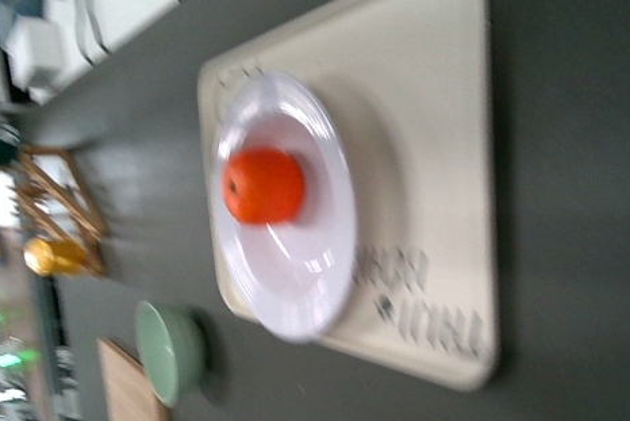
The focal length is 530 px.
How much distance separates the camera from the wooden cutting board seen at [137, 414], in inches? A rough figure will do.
38 in
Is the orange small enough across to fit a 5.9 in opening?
yes
